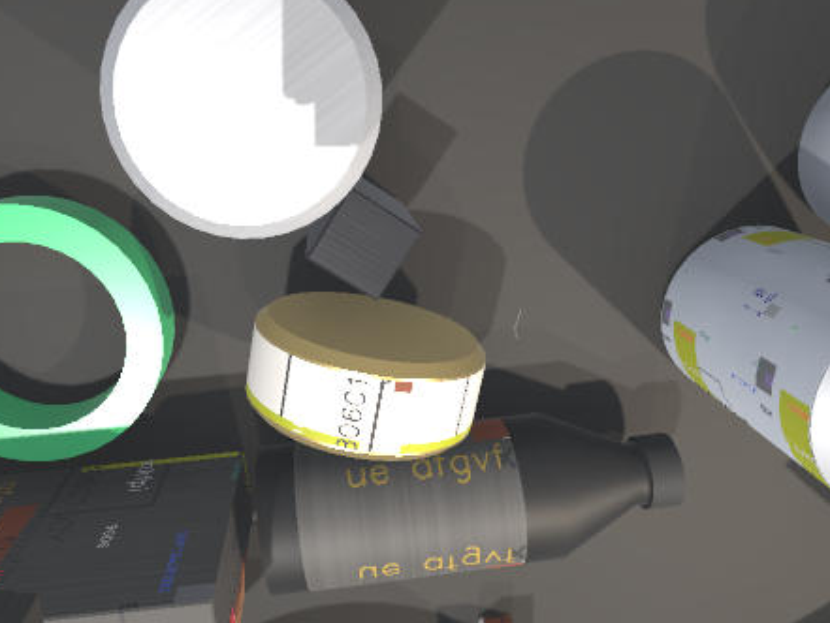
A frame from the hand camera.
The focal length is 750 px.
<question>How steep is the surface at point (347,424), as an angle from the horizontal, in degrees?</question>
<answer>10</answer>
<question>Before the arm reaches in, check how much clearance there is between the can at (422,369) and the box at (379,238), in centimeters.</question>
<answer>1.4</answer>
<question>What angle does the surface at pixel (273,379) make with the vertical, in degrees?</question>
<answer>39</answer>
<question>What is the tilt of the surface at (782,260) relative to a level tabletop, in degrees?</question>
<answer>90</answer>
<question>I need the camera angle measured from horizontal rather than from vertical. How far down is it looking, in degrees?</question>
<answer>72</answer>
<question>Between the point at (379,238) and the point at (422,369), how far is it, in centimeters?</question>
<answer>4.4</answer>
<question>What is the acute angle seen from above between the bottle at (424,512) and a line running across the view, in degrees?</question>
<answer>5</answer>
